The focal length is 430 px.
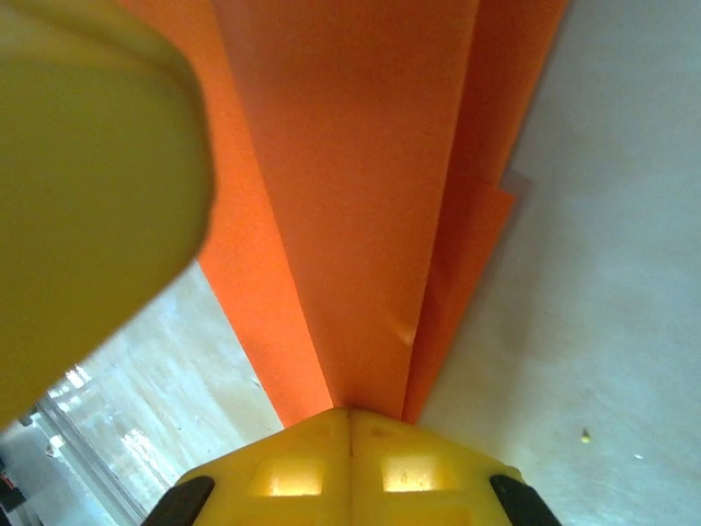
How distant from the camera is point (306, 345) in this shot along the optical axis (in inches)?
3.50

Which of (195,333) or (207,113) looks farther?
(195,333)

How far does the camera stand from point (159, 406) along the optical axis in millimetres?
162

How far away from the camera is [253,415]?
4.72 inches

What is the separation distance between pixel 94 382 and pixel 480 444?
0.635ft

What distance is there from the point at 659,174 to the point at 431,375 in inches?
1.75

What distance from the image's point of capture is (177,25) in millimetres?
75

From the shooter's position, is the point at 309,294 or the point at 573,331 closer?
the point at 573,331

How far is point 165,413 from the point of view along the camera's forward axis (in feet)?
0.528

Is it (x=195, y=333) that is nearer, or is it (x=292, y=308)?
(x=292, y=308)

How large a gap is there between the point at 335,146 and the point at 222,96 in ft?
0.084

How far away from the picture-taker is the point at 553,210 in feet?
0.172

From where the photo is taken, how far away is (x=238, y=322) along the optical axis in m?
0.101

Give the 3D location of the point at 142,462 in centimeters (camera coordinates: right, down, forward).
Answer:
(-10.0, 9.4, 20.5)

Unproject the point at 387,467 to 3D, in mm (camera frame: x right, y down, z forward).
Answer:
(6, 31, 68)

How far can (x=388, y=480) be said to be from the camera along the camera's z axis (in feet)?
0.211

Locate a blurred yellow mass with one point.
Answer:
[89,186]

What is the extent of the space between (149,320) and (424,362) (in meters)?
0.099
